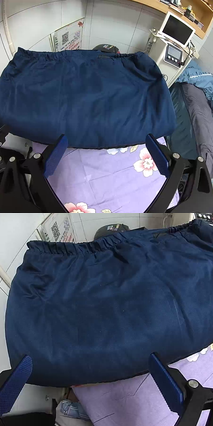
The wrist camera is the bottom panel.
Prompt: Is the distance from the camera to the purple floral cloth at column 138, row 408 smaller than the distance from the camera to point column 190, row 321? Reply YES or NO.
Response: NO.

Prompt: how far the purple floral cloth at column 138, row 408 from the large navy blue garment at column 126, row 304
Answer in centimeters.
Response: Close to 43.3 centimeters.

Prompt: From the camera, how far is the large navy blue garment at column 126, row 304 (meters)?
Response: It's roughly 0.243 meters from the lens.

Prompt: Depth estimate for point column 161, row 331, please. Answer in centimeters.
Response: Depth: 22.9 centimeters.

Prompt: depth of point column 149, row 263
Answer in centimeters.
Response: Point column 149, row 263 sits about 27.9 centimeters away.

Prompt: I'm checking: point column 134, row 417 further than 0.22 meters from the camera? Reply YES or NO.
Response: YES.

